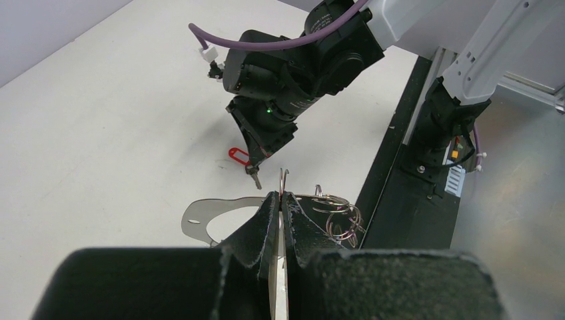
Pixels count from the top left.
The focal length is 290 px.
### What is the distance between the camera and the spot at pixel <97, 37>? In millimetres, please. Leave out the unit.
658

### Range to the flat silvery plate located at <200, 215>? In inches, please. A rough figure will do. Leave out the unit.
18

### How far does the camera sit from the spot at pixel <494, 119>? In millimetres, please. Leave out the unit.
615

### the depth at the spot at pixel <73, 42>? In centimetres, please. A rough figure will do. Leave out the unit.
64

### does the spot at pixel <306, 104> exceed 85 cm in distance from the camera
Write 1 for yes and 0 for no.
0

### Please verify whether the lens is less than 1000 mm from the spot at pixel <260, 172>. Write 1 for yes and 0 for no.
1

